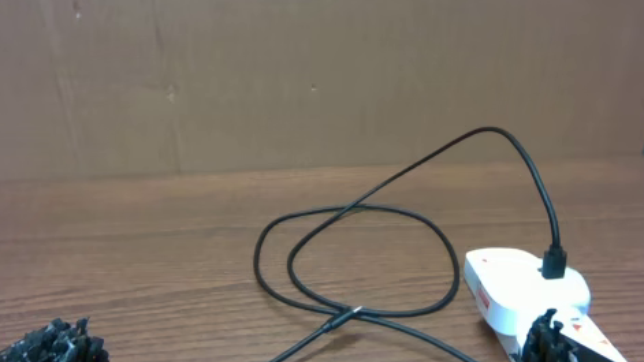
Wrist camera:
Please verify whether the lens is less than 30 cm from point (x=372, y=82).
No
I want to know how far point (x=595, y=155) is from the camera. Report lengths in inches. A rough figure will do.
Approximately 26 in
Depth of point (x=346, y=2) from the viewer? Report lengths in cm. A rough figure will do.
Approximately 55 cm
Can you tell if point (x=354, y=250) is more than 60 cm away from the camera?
No
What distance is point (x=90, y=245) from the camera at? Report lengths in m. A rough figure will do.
Approximately 0.47 m
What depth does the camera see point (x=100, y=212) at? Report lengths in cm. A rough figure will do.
Approximately 54 cm
